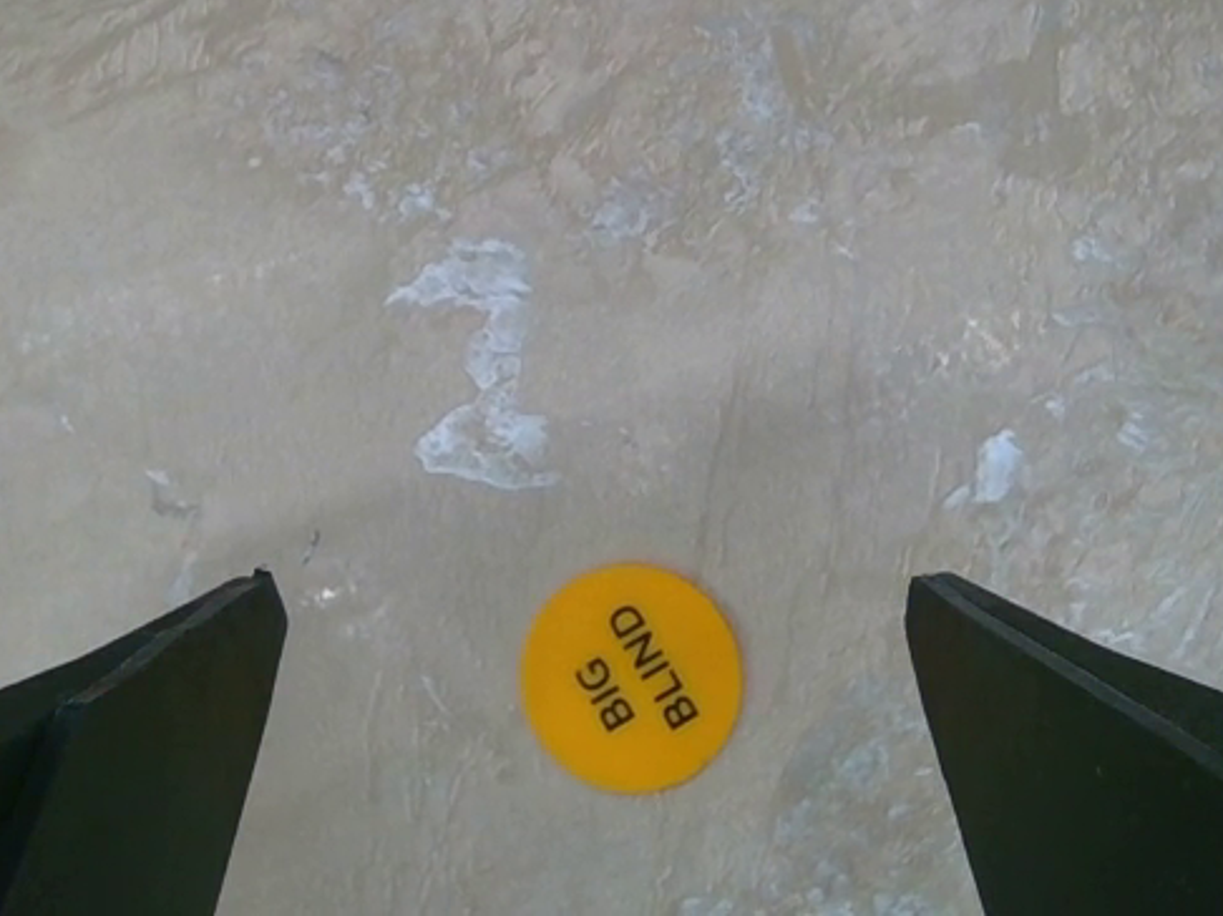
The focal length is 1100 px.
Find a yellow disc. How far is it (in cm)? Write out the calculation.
Position in the image: (632, 650)
Edges: (631, 564), (631, 791)
Span in pixels = 791 - 564 = 227 px
True span ≈ 4.9 cm
Depth = focal length × true span / span in pixels = 1100 × 4.9 / 227 = 23.7 cm
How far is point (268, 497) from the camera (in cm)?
25.6
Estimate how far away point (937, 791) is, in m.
0.23
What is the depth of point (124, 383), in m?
0.26
